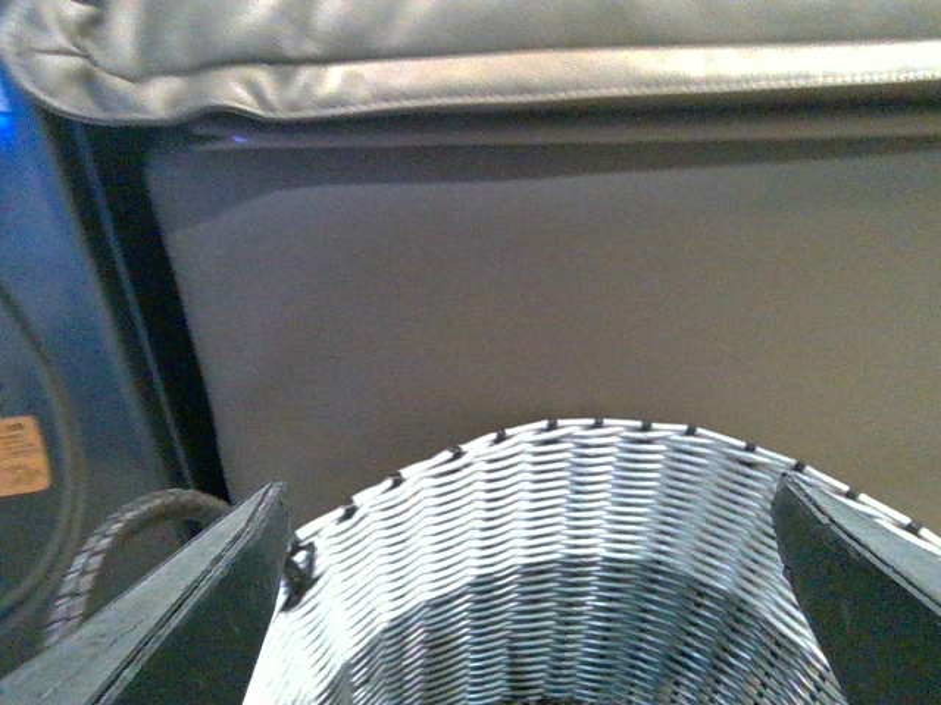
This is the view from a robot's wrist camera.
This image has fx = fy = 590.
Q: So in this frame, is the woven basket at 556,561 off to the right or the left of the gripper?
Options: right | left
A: right
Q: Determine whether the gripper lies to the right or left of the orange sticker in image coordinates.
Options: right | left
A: right
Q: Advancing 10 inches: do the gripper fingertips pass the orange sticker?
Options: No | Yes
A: Yes
